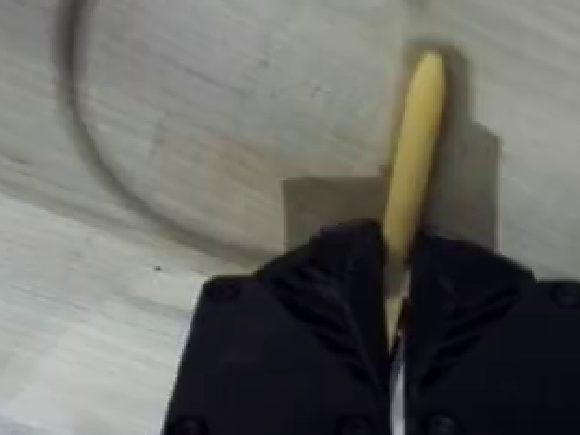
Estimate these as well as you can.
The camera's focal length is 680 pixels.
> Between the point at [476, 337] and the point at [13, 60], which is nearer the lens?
point at [476, 337]
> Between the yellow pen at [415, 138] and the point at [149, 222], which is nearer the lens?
yellow pen at [415, 138]
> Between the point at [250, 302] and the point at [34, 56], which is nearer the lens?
point at [250, 302]
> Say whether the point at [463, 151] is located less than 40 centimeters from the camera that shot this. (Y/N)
Y.
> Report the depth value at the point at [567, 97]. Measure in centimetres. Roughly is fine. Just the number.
18
